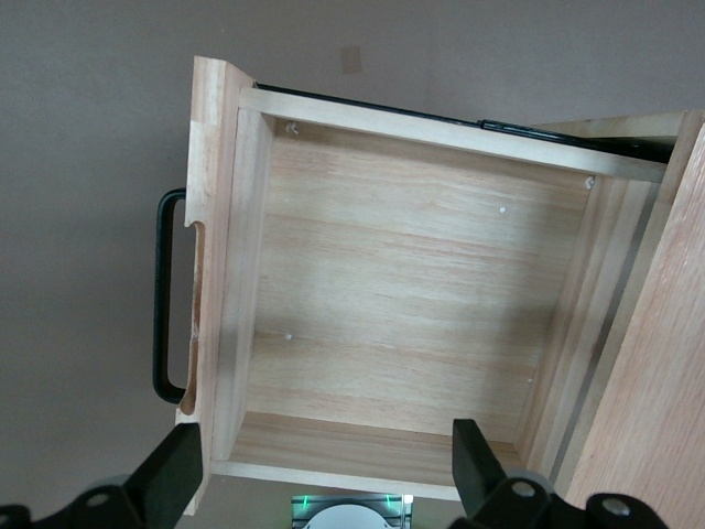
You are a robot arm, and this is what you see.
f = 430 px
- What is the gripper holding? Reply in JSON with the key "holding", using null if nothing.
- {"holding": null}
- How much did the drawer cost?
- Can't tell from the photo
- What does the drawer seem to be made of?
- Light-coloured wood
- How far back from the lens is the drawer located at (408, 285)? No need to be exact. Reply in plain English.
- 37 centimetres.
